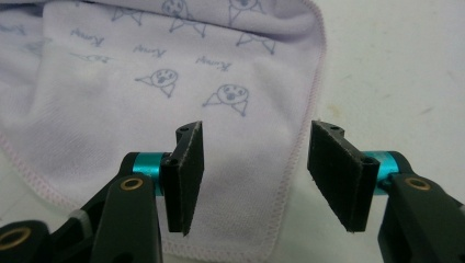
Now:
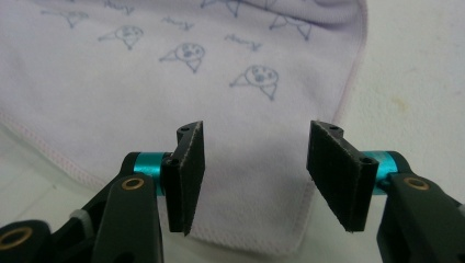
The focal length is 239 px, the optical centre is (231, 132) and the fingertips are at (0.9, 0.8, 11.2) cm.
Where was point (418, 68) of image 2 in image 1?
[353, 75]
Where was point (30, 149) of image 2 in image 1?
out of view
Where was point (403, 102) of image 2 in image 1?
[337, 108]
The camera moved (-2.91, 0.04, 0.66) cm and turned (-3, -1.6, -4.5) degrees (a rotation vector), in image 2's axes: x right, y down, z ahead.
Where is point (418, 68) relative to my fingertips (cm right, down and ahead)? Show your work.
Same point in image 1: (353, 75)
Lens distortion: small
Corrected for the turn = (353, 75) rotated by (3, 1.6, 4.5) degrees = (368, 71)
Parallax in x = 368 - 418 = -50 px
Pixels from centre = 368 - 231 = 137 px
Depth = (focal length × move right - pixels from centre × move ahead) / parallax = (239 × (-2.91) - 137 × 0.66) / (-50) = (-695.49 - 90.42) / (-50) = -785.91 / (-50) = 15.7 cm
Right of the camera = (x - centre x) × depth / focal length = (418 - 231) × 15.7 / 239 = 12.3 cm
Down from the camera = (y - centre y) × depth / focal length = (68 - 132) × 15.7 / 239 = -4.2 cm
Offset = (right, down, depth) - fingertips = (12.3, -4.2, 15.7) - (0.9, 0.8, 11.2) = (11.4, -5.0, 4.5) cm
Is that point where the fingertips would close? no
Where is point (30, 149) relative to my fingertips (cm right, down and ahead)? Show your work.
Same point in image 1: out of view, so can't triangulate
Estimated depth ≈ 12.6 cm
Right of the camera ≈ -10.8 cm
Down from the camera ≈ 0.9 cm
Offset = (right, down, depth) - fingertips = (-10.8, 0.9, 12.6) - (0.9, 0.8, 11.2) = (-11.7, 0.1, 1.4) cm
Is that point where the fingertips would close? no
